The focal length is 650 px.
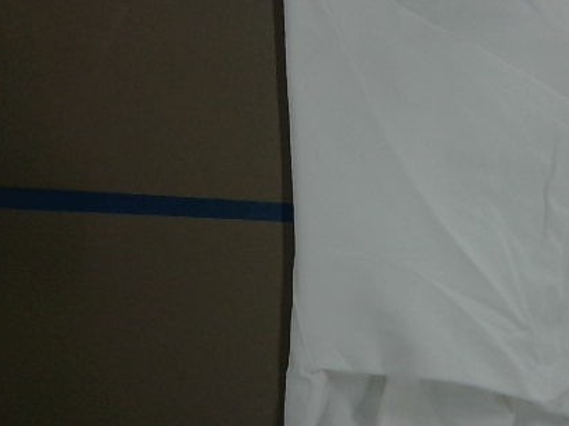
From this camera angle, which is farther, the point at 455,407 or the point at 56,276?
the point at 455,407

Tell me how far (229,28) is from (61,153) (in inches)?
4.32

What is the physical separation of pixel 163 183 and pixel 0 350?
0.335 feet

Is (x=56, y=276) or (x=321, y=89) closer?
(x=56, y=276)

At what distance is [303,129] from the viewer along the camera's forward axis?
0.349 meters

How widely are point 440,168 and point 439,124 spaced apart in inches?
1.07

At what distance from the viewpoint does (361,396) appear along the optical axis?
12.95 inches

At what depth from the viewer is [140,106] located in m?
0.331

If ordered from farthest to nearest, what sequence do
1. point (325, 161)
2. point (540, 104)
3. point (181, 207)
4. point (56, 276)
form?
point (540, 104) > point (325, 161) > point (181, 207) > point (56, 276)

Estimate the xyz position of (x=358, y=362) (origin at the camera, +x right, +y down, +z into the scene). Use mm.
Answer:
(38, 77, 331)

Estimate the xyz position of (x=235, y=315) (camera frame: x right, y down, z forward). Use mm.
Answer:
(-24, 50, 323)

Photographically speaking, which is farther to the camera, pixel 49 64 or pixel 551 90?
pixel 551 90

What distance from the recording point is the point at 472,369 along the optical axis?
0.346m

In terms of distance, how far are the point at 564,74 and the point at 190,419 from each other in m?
0.305

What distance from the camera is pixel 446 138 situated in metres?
0.370

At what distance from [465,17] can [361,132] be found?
10.9 cm

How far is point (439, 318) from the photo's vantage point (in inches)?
13.66

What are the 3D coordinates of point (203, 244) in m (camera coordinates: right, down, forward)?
(-0.040, 0.016, 0.325)

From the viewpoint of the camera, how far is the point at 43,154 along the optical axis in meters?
0.315

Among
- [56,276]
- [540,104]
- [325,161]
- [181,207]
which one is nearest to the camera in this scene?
[56,276]

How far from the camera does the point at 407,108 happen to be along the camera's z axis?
0.368 metres

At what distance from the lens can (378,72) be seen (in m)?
0.367

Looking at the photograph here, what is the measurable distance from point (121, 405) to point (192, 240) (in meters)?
0.081
